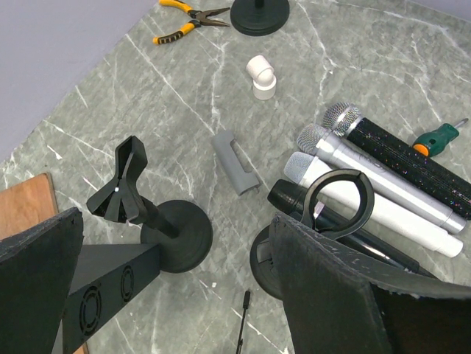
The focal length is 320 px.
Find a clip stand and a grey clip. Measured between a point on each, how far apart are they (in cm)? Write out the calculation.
Clip stand: pixel (124, 184), depth ≈ 27.9 cm
Grey clip: pixel (236, 162), depth ≈ 48.9 cm
Difference across the image ≈ 13.3 cm
Depth difference = 48.9 - 27.9 = 21.0 cm
Distance = √(difference across the image² + depth difference²) = √(13.3² + 21.0²) = 24.9 cm
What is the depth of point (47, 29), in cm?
53.0
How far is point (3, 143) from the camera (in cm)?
58.4
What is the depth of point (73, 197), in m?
0.545
